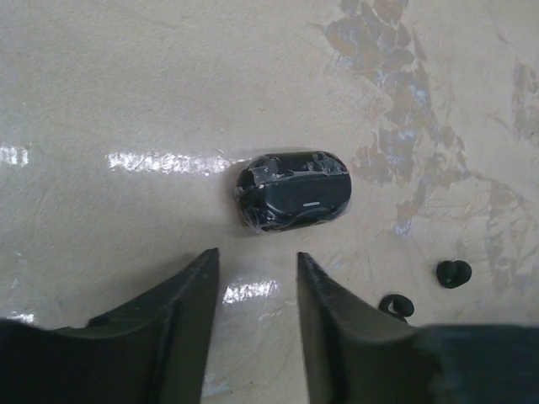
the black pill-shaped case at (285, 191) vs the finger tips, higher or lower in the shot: higher
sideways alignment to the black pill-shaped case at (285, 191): right by 1.3 cm
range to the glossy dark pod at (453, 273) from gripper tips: 17.5 cm
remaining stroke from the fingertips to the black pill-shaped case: 2.8 cm
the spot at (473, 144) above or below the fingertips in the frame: above
